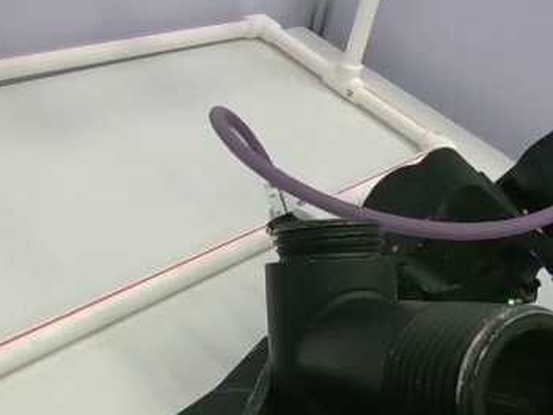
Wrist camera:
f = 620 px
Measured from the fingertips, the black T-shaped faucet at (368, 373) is 5.9 cm away.
